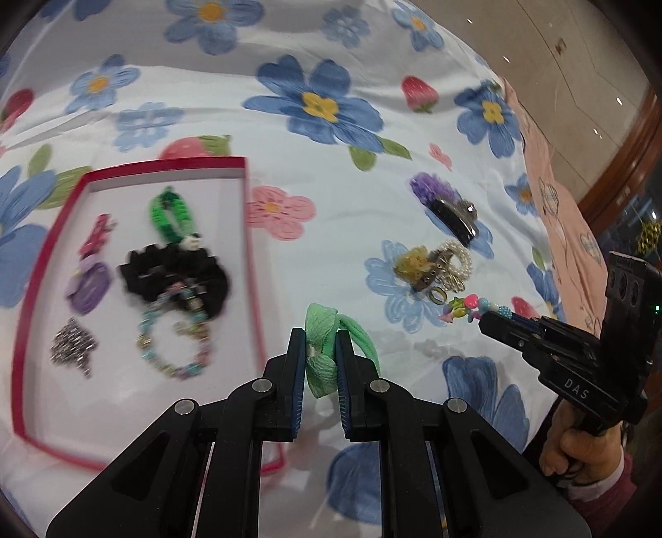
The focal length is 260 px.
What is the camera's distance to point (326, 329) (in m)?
0.121

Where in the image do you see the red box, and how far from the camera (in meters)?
[234,366], 0.160 meters

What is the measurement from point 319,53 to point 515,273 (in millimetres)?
570

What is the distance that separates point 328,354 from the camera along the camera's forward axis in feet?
0.384

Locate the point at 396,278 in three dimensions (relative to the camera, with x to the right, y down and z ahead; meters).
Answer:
(0.080, 0.007, 0.258)

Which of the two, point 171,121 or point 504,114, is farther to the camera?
point 504,114

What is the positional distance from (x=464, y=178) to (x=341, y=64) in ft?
1.302

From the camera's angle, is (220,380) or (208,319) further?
(208,319)

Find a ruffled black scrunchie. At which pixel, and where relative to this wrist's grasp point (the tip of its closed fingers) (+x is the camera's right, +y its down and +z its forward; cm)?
[173,272], offset (-10.8, -3.4, 3.8)

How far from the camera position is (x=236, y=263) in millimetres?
209

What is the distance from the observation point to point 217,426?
0.210ft

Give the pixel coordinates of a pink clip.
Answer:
(97, 236)

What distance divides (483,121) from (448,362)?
2.268 ft

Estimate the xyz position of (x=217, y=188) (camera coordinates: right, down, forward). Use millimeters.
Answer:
(-111, -91, 254)

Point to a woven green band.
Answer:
(173, 219)

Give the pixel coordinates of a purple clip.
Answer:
[89,285]

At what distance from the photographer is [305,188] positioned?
290mm

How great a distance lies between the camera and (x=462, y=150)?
0.541m

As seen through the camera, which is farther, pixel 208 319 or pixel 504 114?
pixel 504 114

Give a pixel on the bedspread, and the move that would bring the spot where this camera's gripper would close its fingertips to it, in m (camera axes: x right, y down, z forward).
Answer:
[331, 62], offset (0.025, -0.467, 0.264)

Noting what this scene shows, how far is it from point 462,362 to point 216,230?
10.29 inches

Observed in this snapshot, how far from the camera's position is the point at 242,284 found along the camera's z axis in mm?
197

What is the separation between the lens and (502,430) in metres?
0.175
